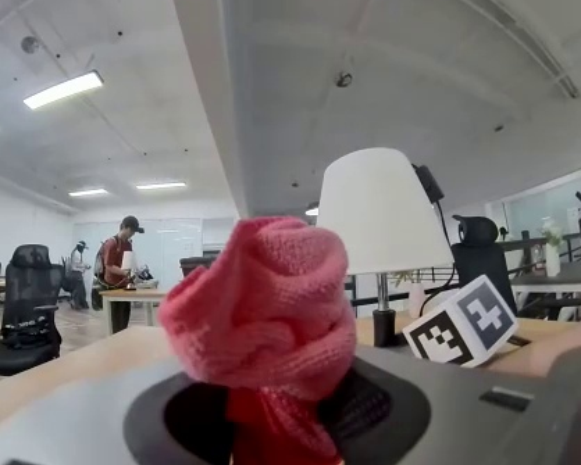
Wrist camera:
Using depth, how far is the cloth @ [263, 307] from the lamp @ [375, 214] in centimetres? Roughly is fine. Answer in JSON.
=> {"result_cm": 22}
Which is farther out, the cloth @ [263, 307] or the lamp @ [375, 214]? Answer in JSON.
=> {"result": "lamp"}
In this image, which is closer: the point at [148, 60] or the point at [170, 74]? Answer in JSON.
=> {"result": "point at [148, 60]"}
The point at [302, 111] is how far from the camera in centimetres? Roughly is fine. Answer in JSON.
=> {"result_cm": 319}
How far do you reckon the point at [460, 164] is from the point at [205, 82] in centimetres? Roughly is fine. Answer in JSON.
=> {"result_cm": 575}
